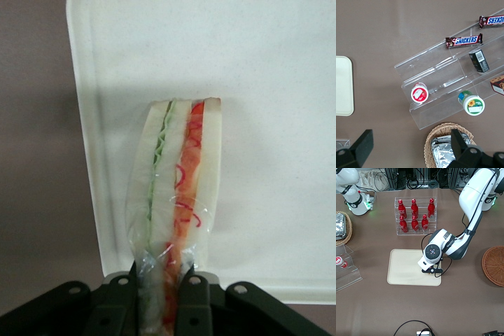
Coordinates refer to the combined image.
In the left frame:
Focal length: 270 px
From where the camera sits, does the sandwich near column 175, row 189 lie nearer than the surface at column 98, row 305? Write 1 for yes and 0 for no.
0
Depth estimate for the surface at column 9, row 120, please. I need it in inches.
Roughly 8.5 in from the viewpoint.
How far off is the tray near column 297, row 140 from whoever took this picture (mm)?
The depth is 197 mm.
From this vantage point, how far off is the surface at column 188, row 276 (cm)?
Its depth is about 11.9 cm.
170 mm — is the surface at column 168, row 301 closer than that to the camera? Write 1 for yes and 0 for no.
1
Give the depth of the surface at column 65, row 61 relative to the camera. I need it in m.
0.195 m, roughly.
